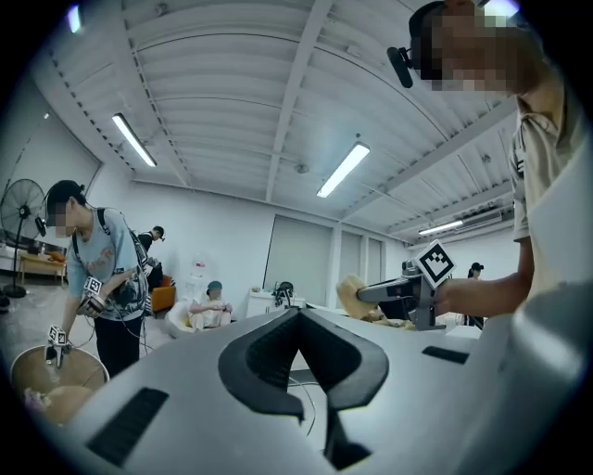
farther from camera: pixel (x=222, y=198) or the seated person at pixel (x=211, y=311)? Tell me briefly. Pixel (x=222, y=198) is the farther one.
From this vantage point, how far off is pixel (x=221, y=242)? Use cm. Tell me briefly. It's roughly 275 cm from the lens.
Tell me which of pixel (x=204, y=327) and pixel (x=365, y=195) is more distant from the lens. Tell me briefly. My answer is pixel (x=365, y=195).
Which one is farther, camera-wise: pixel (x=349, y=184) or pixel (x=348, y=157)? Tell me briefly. Looks like pixel (x=349, y=184).
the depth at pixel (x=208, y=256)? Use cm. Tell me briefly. Looks like 249 cm.
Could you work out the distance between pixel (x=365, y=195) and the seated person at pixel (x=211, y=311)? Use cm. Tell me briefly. Roughly 337 cm.
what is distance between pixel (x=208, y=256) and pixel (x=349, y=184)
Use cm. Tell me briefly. 302 cm
